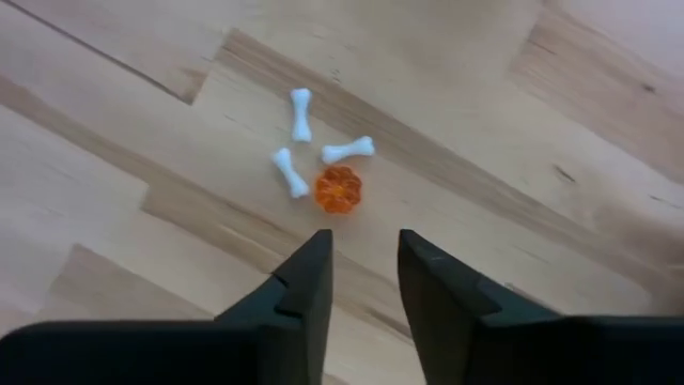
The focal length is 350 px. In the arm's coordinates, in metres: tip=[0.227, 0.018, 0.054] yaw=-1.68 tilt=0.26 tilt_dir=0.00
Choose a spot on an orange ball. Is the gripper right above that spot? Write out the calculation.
Orange ball: at (338, 182)
Spot straight below the gripper: (363, 214)
Error right in the picture ≈ -0.013 m
Error up in the picture ≈ 0.016 m
Picture right, in the arm's axes = (cos(yaw), sin(yaw)) = (cos(-1.68), sin(-1.68)) = (-0.109, -0.994)
Picture up, in the arm's axes = (-sin(yaw), cos(yaw)) = (0.994, -0.109)
Move = error right · picture right + error up · picture up = -0.013 · (-0.109, -0.994) + 0.016 · (0.994, -0.109) = (0.017, 0.011) m
New position = tip + move = (0.227, 0.018) + (0.017, 0.011) = (0.244, 0.029) m
Length of the move = √(0.017² + 0.011²) = 0.02025 m
Lined up (within 0.02 m)? 0.02025 ≥ 0.02, so no
